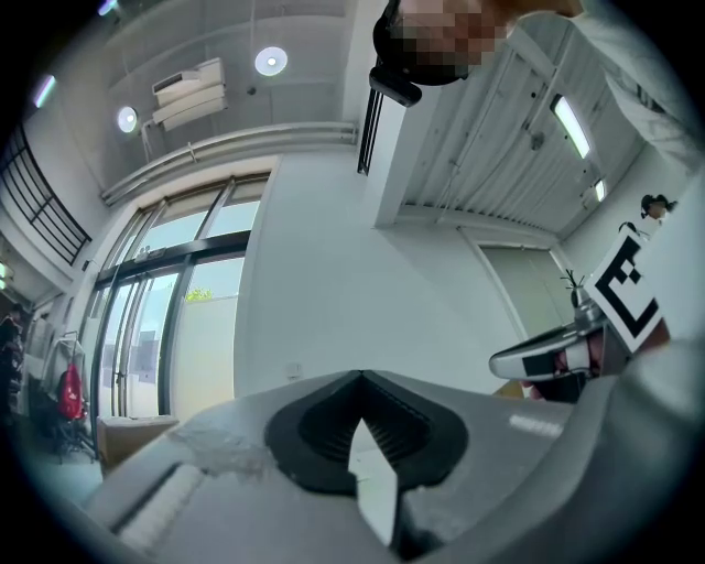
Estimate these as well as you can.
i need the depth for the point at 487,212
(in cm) 182.4 centimeters or so.
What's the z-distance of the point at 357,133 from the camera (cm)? 233.5 centimeters, roughly.
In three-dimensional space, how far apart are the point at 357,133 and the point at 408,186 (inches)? I get 79.2 inches.
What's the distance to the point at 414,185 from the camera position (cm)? Somewhere near 144.5 centimeters.
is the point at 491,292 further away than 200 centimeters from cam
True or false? false
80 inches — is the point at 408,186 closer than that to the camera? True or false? true
